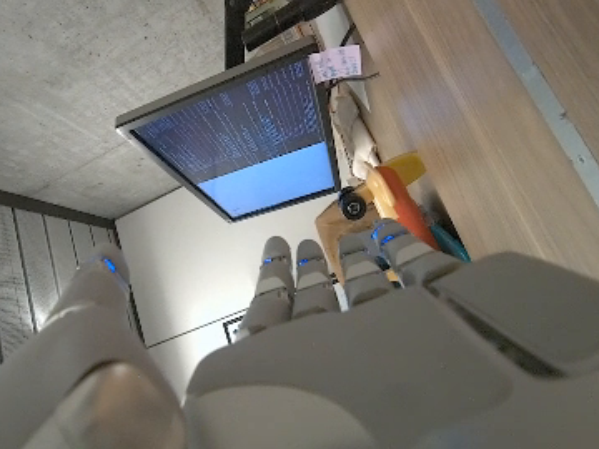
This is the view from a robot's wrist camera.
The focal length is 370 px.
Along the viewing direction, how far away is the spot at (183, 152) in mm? Approximately 737 millimetres.
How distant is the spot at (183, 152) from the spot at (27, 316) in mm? Approximately 1373 millimetres.
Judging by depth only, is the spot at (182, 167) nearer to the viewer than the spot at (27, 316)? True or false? True.
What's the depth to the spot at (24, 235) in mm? Approximately 1641 millimetres.
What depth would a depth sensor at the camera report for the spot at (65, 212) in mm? Approximately 1998 millimetres.
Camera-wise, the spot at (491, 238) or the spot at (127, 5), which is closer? The spot at (491, 238).
